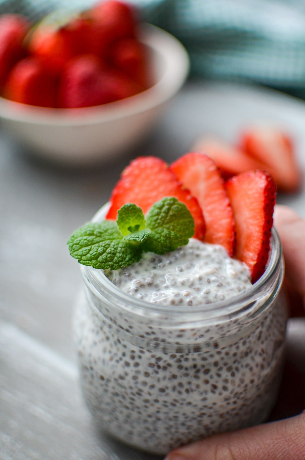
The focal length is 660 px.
Q1. Does the mason jar @ (179, 359) measure less than 0.2 m from side to side?
A1. yep

Q2. Does the green mint leaf @ (102, 247) measure less than 0.034 m from side to side?
A2. yep

Q3. Does the jar rim @ (180, 309) measure less than 0.02 m from side to side?
A3. nope

